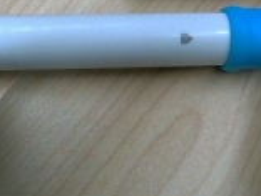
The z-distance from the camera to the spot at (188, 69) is 10.6 cm.
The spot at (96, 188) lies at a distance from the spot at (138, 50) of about 3.6 cm.
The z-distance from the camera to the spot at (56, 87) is 10.2 cm.
